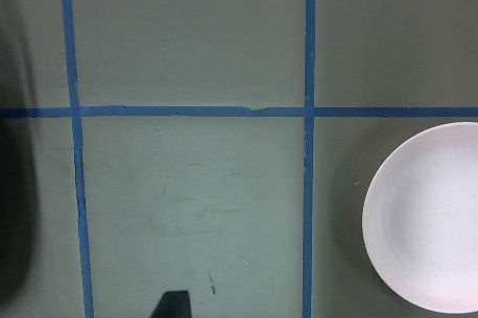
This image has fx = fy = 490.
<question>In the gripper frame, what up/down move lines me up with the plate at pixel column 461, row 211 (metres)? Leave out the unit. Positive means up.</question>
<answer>-0.062</answer>
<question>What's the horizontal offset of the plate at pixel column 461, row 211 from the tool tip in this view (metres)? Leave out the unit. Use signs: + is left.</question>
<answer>-0.147</answer>
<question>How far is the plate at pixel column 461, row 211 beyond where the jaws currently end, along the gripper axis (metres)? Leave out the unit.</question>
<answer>0.348</answer>
